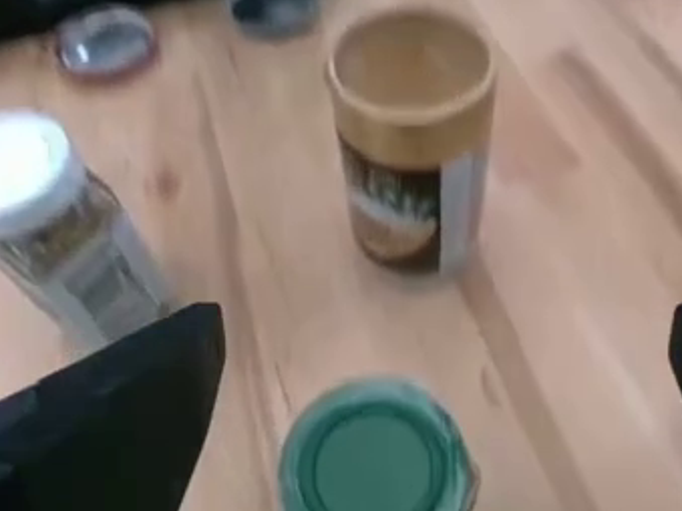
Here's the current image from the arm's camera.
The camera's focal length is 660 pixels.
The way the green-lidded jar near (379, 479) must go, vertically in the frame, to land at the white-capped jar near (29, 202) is up.
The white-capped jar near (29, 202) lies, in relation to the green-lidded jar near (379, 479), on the left side of it in the image.
